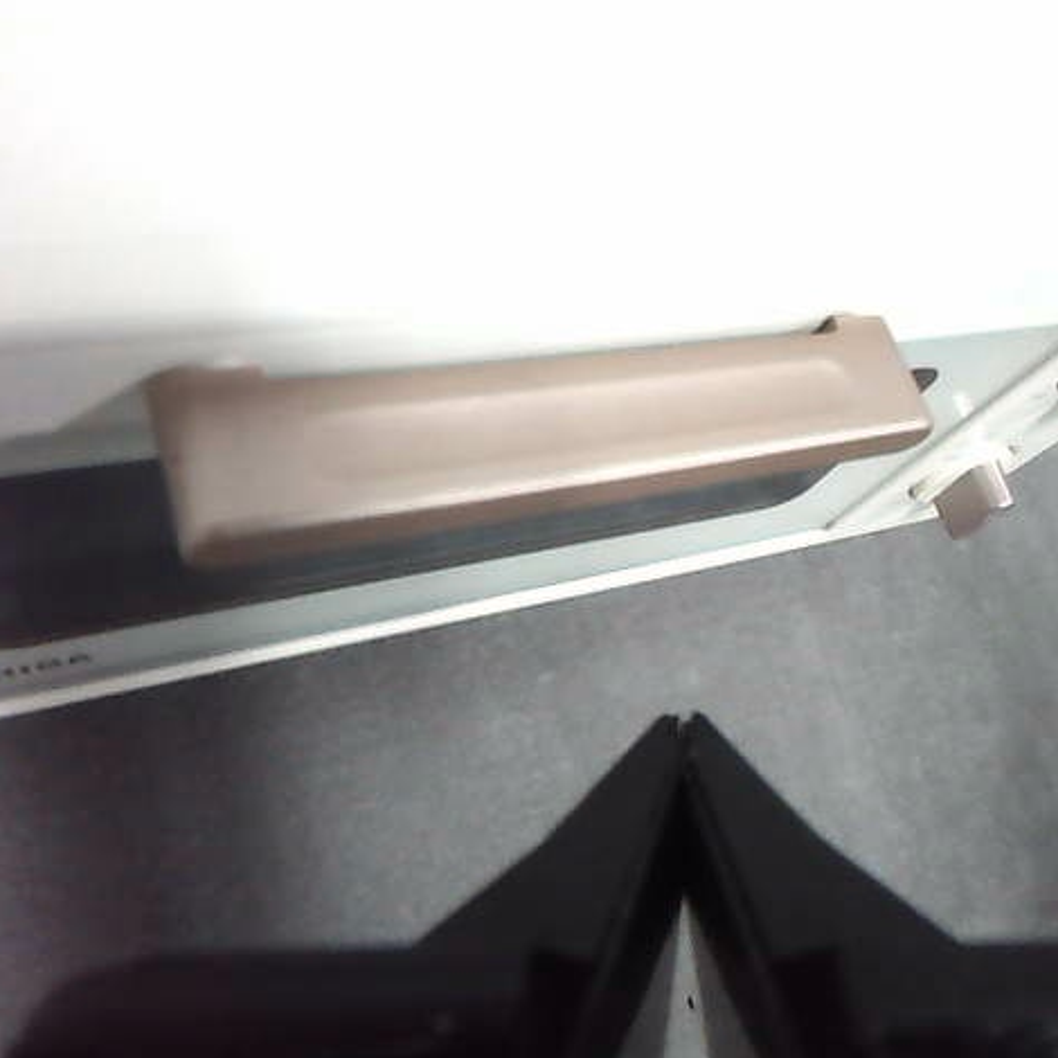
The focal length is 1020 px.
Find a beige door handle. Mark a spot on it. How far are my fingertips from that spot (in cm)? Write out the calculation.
Where the fingertips would meet: pixel (688, 787), depth ~ 12.3 cm
Beige door handle: pixel (300, 462), depth ~ 15.2 cm
Ahead = object depth - fingertip depth = 15.2 - 12.3 = 2.9 cm
Right of the fingertips ~ -5.7 cm
Down from the fingertips ~ -4.1 cm
Total distance = sqrt(ahead**2 + right**2 + down**2) = sqrt(2.9**2 + (-5.7)**2 + (-4.1)**2) = 7.6 cm
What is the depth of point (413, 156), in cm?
16.6
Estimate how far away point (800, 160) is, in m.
0.198
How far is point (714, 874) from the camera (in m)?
0.096
